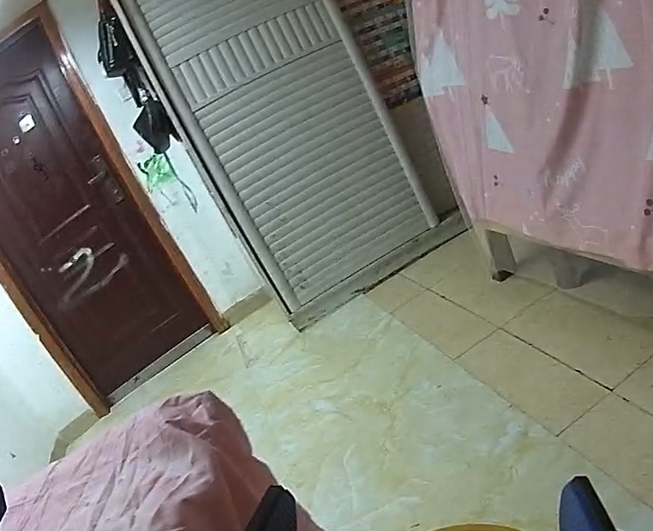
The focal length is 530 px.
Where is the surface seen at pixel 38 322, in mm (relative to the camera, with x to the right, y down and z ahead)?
(-1529, 221, 2473)

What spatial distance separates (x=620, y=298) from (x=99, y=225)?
2.36 metres

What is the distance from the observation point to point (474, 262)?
205.6 cm

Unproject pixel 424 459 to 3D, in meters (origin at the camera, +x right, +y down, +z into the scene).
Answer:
(0.240, 0.483, 1.235)

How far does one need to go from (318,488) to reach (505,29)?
1.32m

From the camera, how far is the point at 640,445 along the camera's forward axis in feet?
3.03

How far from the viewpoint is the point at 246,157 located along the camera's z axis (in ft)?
6.76

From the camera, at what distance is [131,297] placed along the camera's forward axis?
2.65 metres

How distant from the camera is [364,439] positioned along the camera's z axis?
142.3 cm

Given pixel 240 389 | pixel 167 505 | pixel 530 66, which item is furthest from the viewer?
pixel 240 389

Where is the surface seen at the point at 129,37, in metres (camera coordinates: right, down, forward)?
(-0.787, -0.904, 1.819)

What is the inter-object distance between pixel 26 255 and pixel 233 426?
2.61 meters

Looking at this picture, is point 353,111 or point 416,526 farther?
point 353,111

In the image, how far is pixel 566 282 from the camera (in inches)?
61.83

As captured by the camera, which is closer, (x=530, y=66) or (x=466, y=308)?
(x=530, y=66)

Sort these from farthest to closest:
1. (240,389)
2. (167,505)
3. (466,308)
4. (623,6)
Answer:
(240,389) → (466,308) → (623,6) → (167,505)

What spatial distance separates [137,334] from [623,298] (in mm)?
2326

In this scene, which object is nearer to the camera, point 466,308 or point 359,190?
point 466,308

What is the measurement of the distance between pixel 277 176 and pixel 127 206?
0.93 metres

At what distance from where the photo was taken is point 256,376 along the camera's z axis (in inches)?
83.30

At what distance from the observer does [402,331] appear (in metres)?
1.85

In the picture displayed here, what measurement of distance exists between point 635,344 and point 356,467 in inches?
32.43

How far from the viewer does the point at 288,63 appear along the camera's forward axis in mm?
2027
